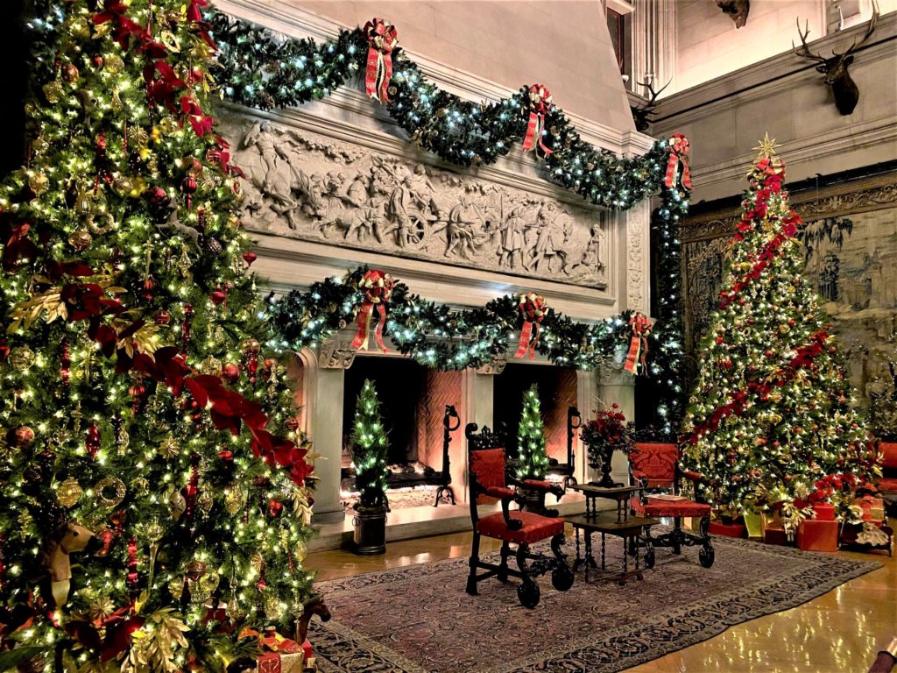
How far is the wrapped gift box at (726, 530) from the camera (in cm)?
703.9
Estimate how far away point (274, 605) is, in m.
3.000
